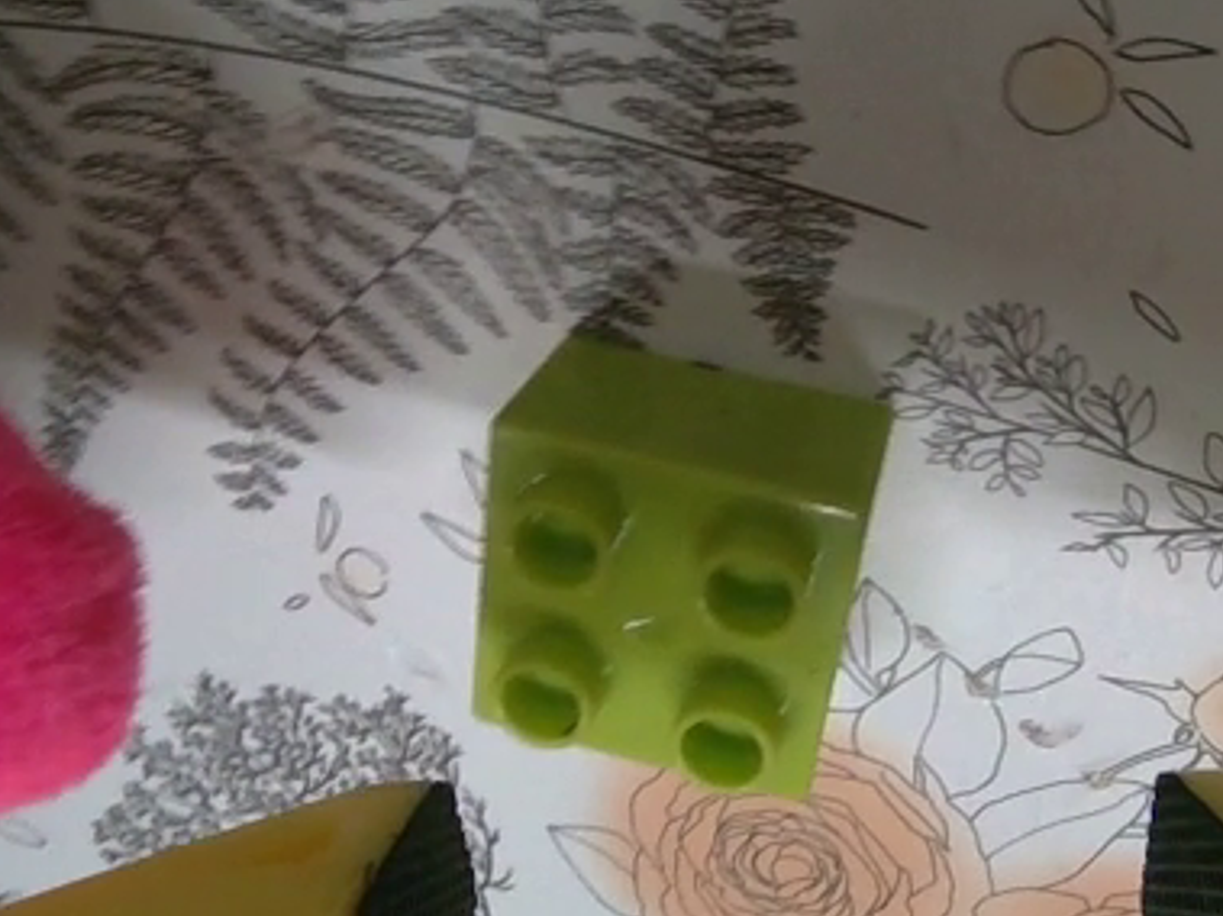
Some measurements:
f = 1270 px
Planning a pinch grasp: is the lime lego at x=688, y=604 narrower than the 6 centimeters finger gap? Yes
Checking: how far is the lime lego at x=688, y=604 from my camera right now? 10.4 centimeters
